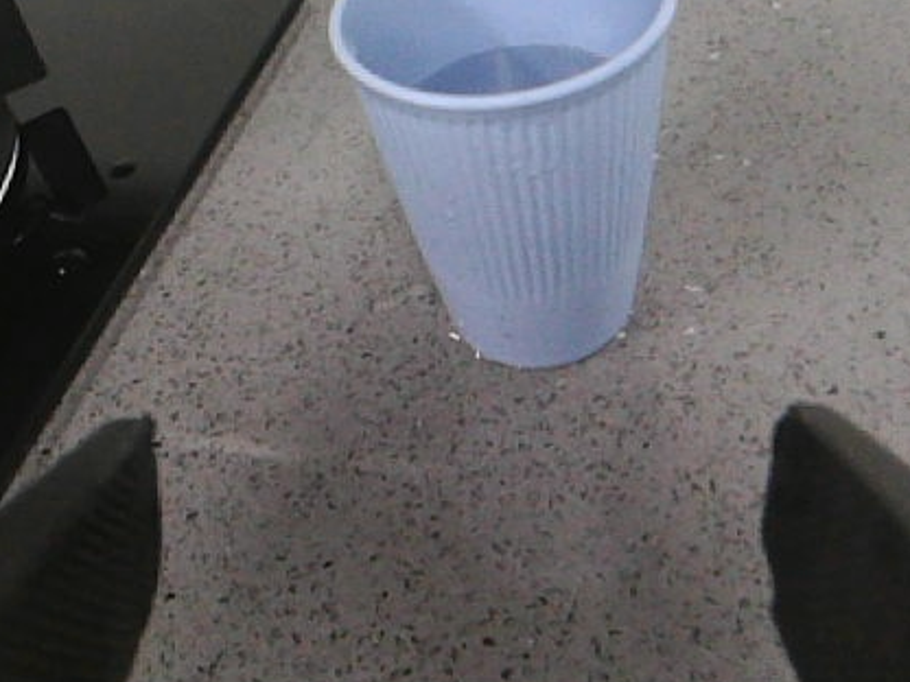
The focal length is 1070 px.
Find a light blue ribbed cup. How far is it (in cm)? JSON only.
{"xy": [497, 40], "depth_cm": 28.1}
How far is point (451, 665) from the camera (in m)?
0.248
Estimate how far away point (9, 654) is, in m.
0.079
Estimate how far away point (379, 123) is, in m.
0.245
